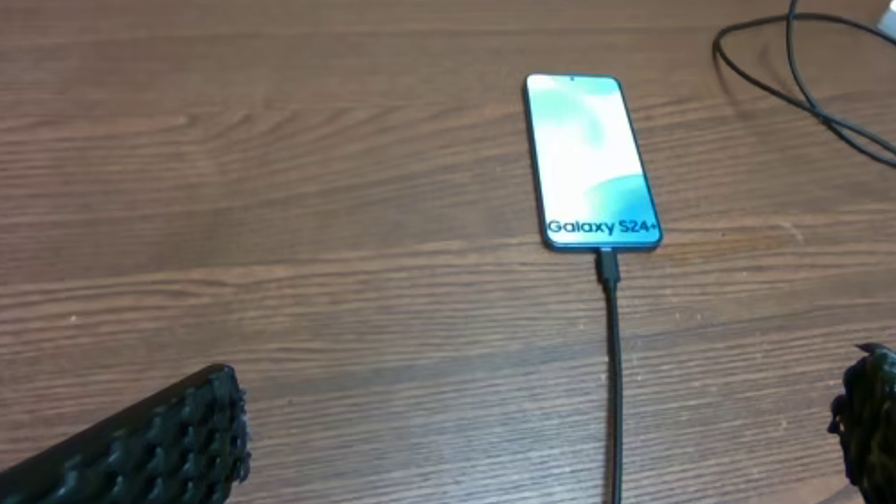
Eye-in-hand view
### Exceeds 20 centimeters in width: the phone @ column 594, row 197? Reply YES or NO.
NO

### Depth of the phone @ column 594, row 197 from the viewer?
379 millimeters

